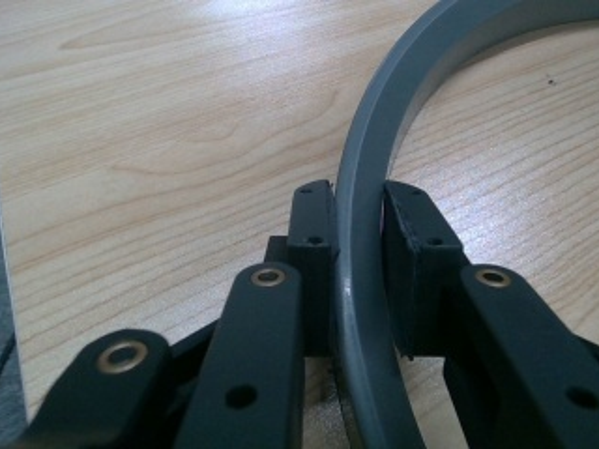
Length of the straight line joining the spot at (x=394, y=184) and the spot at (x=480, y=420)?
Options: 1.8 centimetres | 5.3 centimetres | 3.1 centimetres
5.3 centimetres
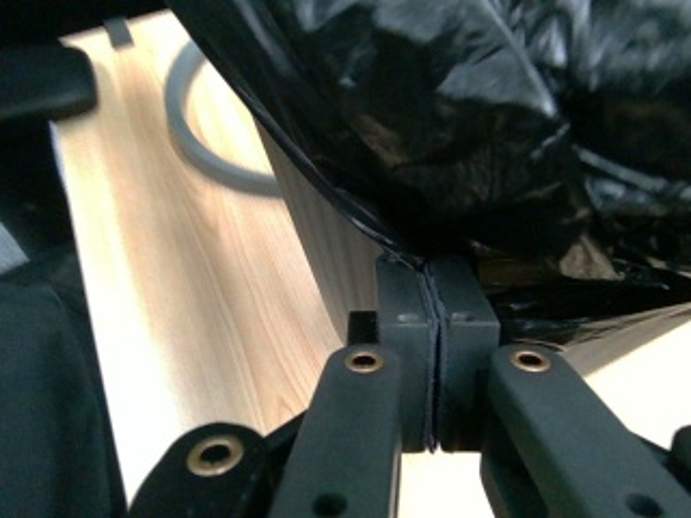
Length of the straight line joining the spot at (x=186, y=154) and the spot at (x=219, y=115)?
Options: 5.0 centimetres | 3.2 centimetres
5.0 centimetres
